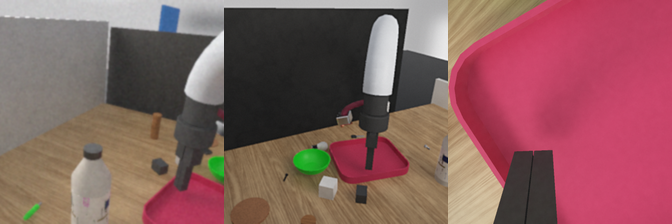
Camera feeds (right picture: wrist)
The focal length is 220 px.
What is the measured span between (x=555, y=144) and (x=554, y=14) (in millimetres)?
87

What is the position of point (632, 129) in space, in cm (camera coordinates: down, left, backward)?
(1.2, -5.1, -15.4)

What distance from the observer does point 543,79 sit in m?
0.144

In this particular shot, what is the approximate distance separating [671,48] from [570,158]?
9.9 cm

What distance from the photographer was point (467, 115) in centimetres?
13.8

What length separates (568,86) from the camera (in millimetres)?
145

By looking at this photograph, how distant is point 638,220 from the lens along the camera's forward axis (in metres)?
0.177

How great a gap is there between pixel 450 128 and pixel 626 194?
14.3cm

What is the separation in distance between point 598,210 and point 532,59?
0.128 metres

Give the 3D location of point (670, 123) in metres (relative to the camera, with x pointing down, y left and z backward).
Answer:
(0.008, -0.077, -0.153)

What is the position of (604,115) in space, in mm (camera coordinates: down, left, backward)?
(2, -31, -151)

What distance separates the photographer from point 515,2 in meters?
0.133

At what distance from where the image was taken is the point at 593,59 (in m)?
0.140

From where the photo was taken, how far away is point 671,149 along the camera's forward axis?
15.9cm

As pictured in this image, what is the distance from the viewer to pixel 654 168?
0.163m

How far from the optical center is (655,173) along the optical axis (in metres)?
0.165
